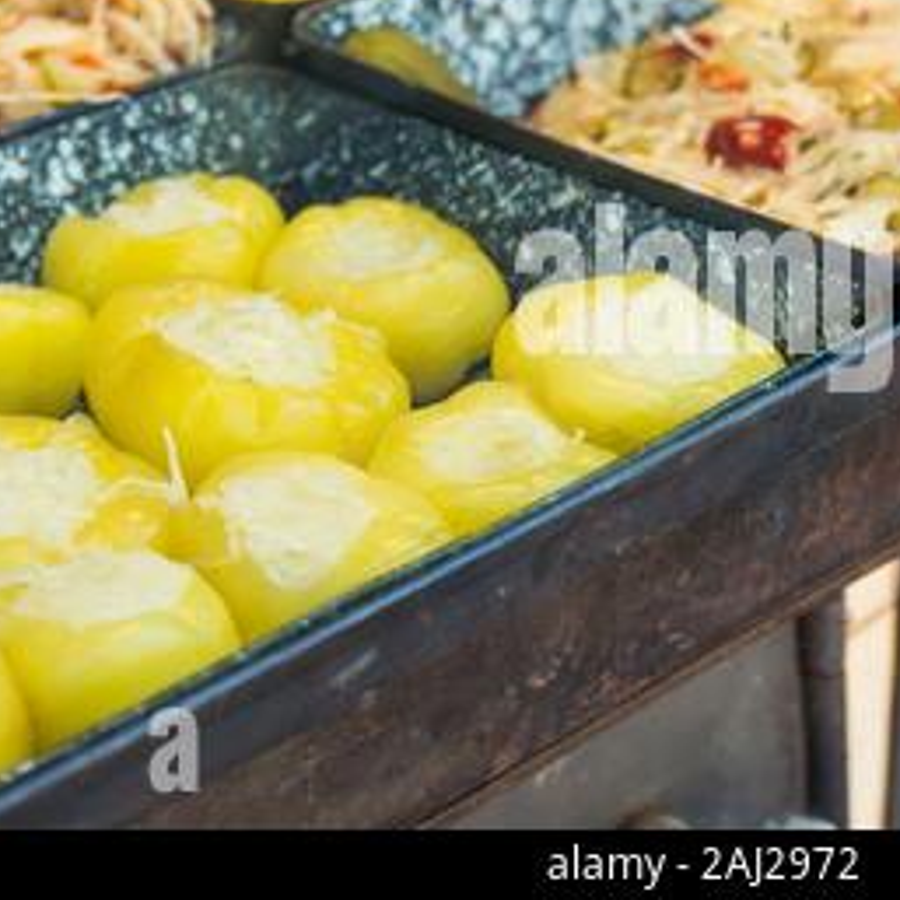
The length of the red pepper piece at (751,141) is what? Use mm. Leave out the unit. -> 23
How much distance separates the camera from the red pepper piece at (751,141)? Use mm. Leave out the unit. -> 887
